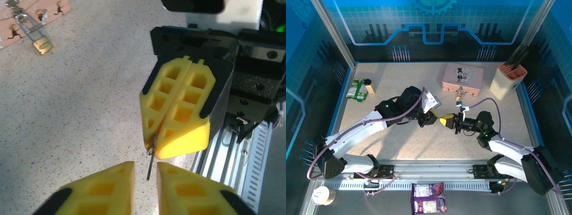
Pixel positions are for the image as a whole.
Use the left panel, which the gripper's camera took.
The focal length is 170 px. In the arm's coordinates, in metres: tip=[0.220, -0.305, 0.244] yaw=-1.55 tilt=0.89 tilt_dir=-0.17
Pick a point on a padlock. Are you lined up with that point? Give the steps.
Padlock: at (43, 44)
Spot straight below the gripper: (114, 177)
Offset right in the image: about -0.159 m
Offset up in the image: about 0.237 m
Image right, in the arm's axes = (cos(yaw), sin(yaw)) = (cos(-1.55), sin(-1.55)) = (0.021, -1.000)
Image up, in the arm's axes = (-sin(yaw), cos(yaw)) = (1.000, 0.021)
Move = offset right * image right + offset up * image up = -0.159 * (0.021, -1.000) + 0.237 * (1.000, 0.021) = (0.234, 0.164) m
Goal = tip + move = (0.220, -0.305) + (0.234, 0.164) = (0.454, -0.141) m
Length of the move = sqrt(0.234^2 + 0.164^2) = 0.286 m
Lined up (within 0.02 m)? 0.286 >= 0.02, so no
